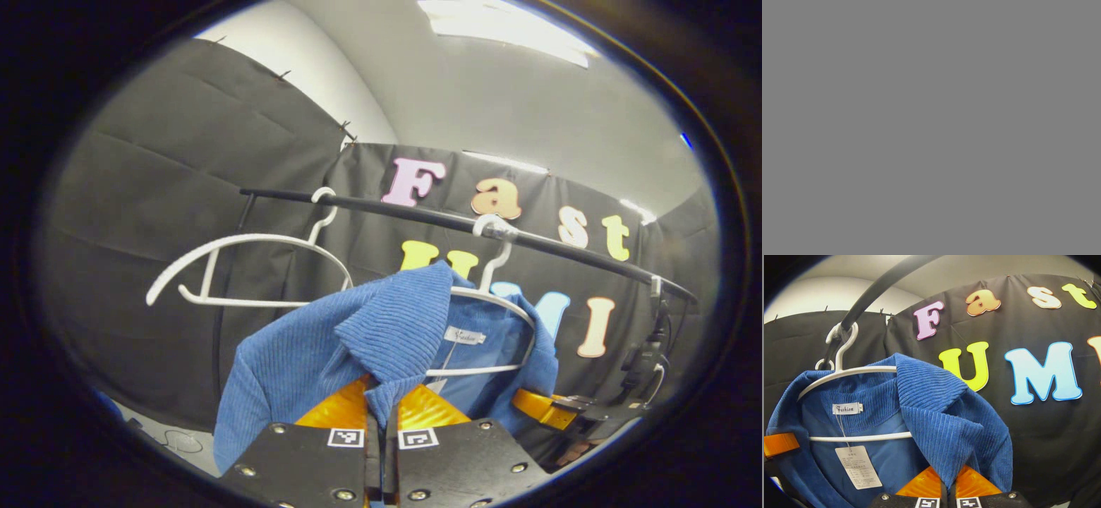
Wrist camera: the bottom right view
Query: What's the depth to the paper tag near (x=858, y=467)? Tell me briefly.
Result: The paper tag near (x=858, y=467) sits 14.7 cm from the camera.
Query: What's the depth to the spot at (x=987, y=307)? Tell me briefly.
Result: The spot at (x=987, y=307) sits 68.2 cm from the camera.
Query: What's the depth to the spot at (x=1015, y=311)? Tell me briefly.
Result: The spot at (x=1015, y=311) sits 57.8 cm from the camera.
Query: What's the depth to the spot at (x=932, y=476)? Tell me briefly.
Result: The spot at (x=932, y=476) sits 9.2 cm from the camera.
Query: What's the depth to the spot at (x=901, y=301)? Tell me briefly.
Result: The spot at (x=901, y=301) sits 222.9 cm from the camera.
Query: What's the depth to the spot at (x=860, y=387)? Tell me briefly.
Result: The spot at (x=860, y=387) sits 16.6 cm from the camera.
